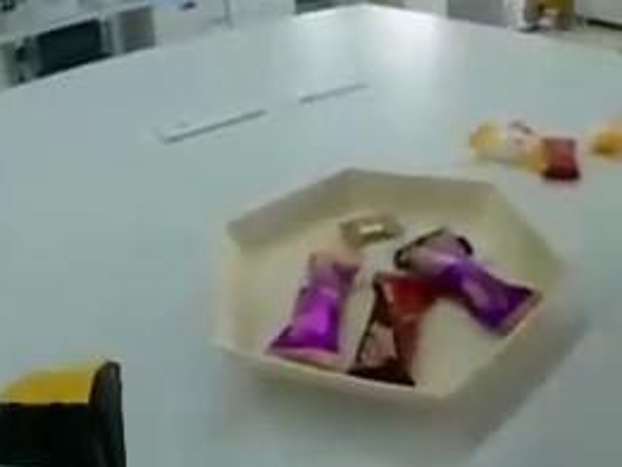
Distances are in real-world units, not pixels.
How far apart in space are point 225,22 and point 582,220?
240.9 cm

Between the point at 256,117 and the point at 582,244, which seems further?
the point at 256,117

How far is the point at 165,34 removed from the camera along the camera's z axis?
2.277m

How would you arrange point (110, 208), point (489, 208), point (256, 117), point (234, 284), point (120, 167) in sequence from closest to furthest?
point (234, 284) → point (489, 208) → point (110, 208) → point (120, 167) → point (256, 117)

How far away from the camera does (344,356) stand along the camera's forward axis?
10.29 inches

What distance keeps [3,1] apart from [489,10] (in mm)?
4511

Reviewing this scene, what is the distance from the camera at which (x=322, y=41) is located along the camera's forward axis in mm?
938

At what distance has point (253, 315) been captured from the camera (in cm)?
30.2

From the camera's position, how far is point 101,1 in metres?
2.186

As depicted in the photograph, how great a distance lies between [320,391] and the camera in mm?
256

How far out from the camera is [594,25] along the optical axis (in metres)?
3.917

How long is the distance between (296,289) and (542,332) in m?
0.151

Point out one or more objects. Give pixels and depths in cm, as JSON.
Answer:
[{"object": "tray", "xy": [256, 248], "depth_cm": 35.0}]

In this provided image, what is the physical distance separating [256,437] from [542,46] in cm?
83.9

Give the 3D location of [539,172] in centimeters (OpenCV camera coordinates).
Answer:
(20.4, -5.1, 41.6)

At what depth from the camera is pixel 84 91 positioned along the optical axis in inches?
32.02

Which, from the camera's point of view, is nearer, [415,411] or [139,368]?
[415,411]

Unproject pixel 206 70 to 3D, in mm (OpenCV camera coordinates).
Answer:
(-190, -275, 834)
